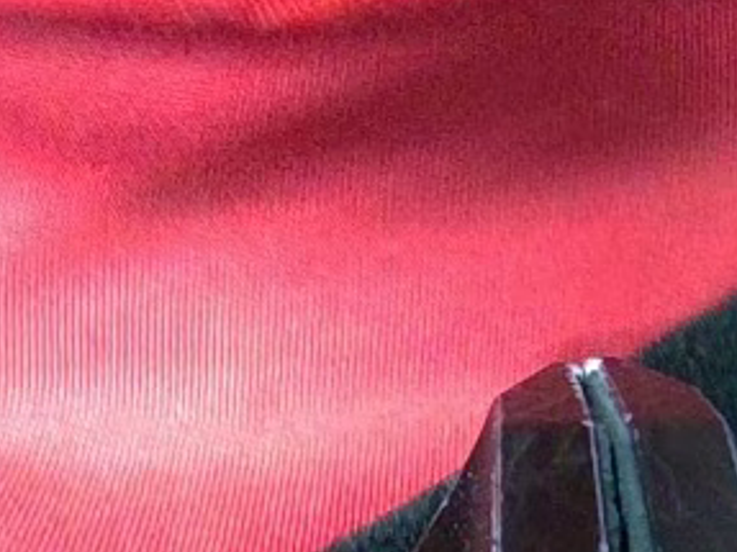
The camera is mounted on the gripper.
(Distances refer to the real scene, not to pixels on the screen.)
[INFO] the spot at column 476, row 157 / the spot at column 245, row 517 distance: 5 centimetres
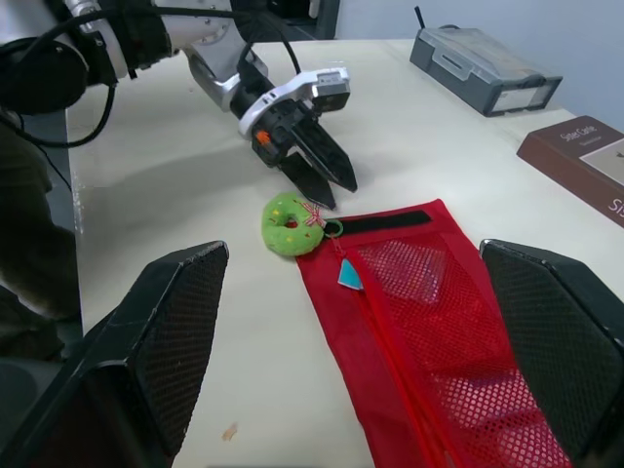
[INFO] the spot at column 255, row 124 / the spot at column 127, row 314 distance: 33 centimetres
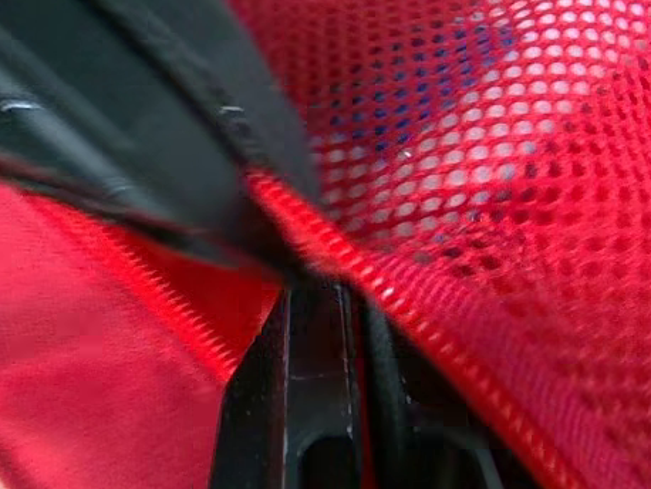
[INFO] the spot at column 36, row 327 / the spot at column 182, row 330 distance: 4 centimetres
